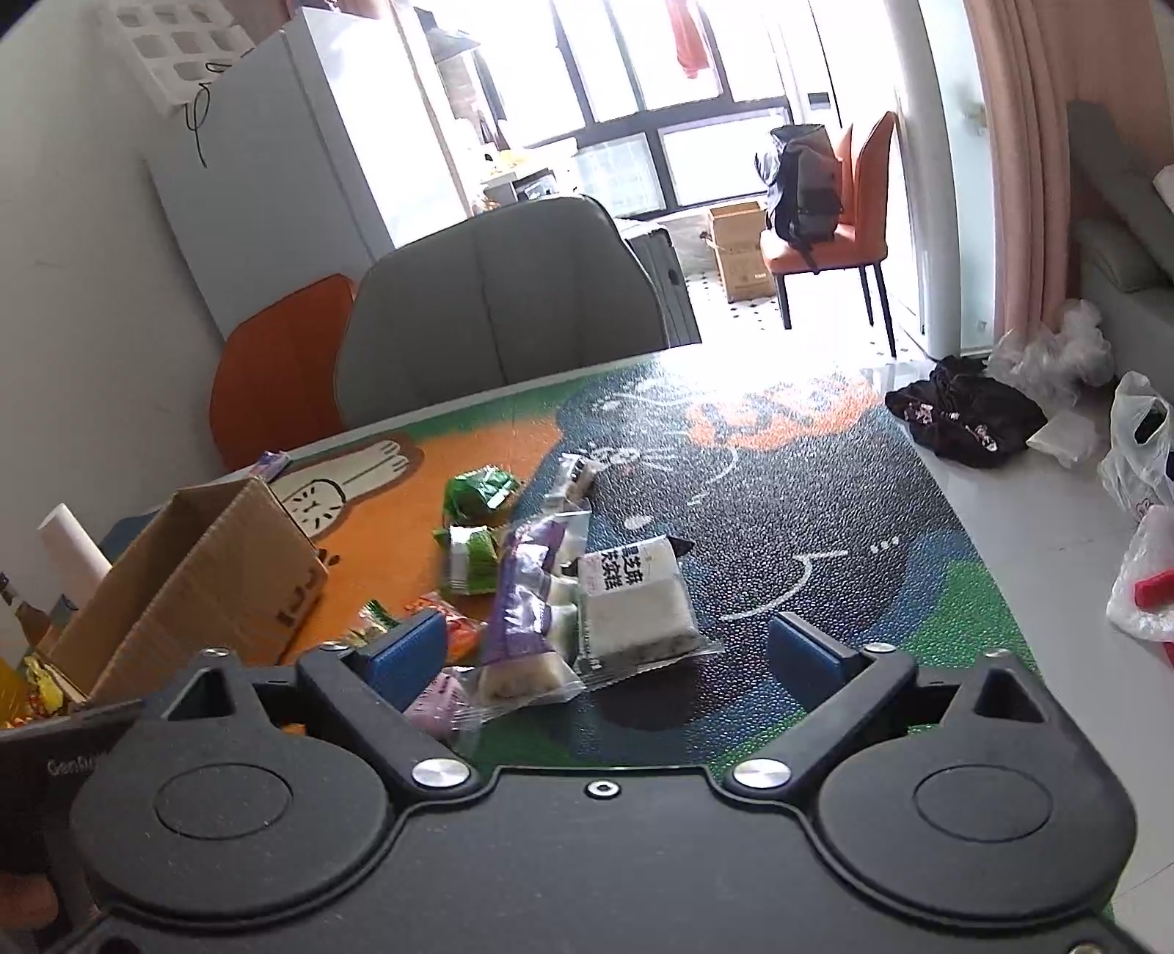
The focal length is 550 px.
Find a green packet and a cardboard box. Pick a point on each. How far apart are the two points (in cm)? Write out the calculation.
Green packet: pixel (478, 498), depth ≈ 35.8 cm
Cardboard box: pixel (221, 568), depth ≈ 27.4 cm
Gap across the image ≈ 15.7 cm
Depth gap = 35.8 − 27.4 = 8.4 cm
Distance = √(gap across the image² + depth gap²) = √(15.7² + 8.4²) = 17.8 cm
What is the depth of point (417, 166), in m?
1.001
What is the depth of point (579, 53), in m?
2.339
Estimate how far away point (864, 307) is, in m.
2.028
